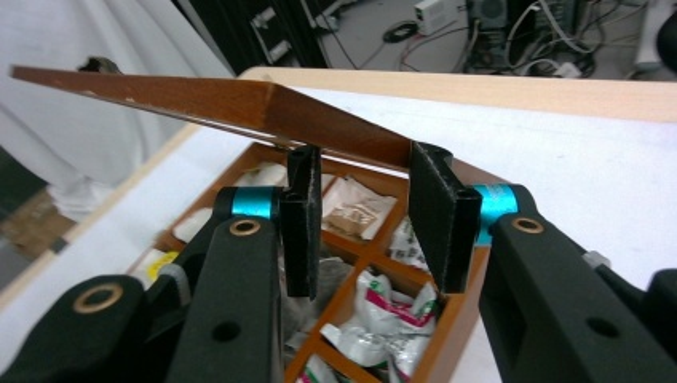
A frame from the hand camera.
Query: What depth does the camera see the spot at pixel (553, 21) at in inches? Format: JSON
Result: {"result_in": 51.4}
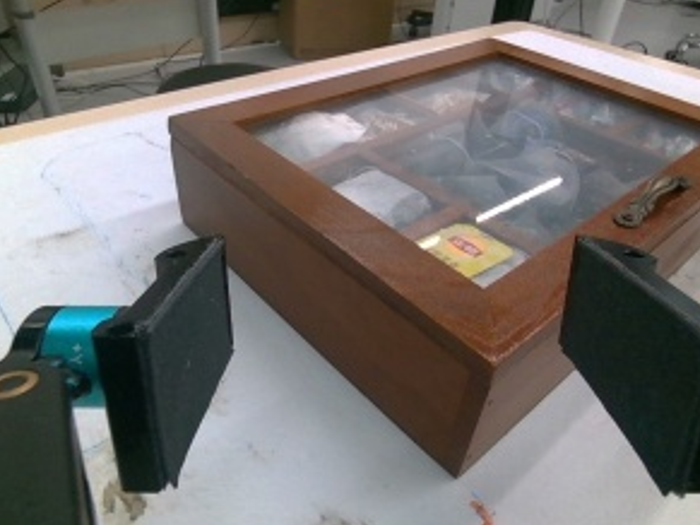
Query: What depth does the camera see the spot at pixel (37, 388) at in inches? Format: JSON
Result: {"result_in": 2.6}
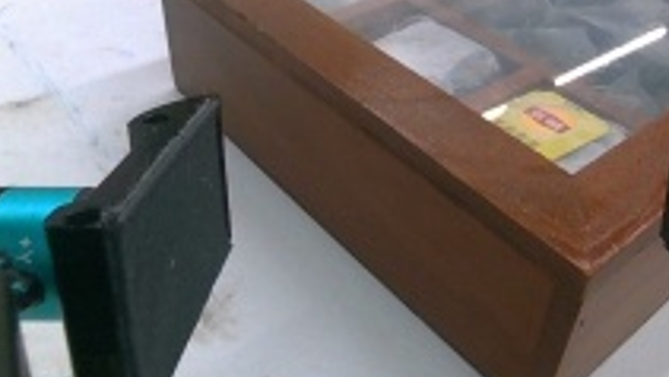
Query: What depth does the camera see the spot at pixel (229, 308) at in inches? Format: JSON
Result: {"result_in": 8.2}
